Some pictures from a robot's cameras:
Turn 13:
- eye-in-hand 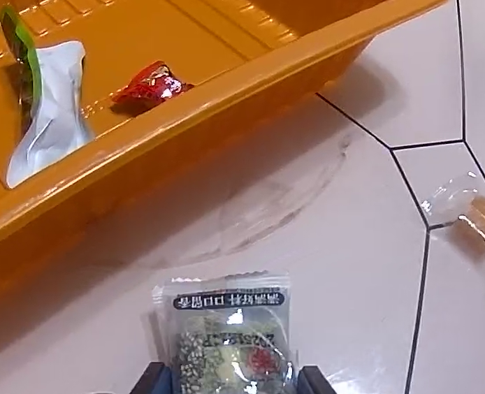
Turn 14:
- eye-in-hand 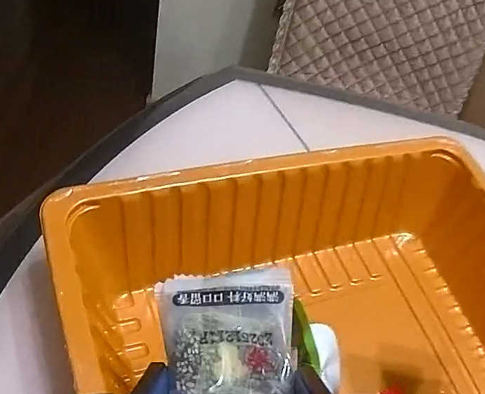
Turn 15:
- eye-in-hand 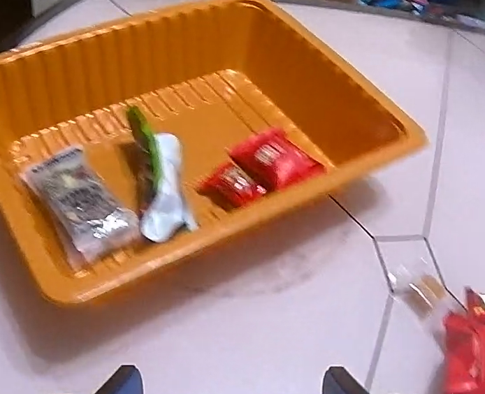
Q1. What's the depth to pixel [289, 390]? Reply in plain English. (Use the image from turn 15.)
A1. I'd estimate 28.7cm.

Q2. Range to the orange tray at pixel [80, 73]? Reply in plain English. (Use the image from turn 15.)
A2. 38.0cm, roughly.

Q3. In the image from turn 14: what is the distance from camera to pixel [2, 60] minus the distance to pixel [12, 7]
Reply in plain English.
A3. About -28.1cm.

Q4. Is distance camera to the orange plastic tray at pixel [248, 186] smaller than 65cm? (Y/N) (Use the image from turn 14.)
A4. Y

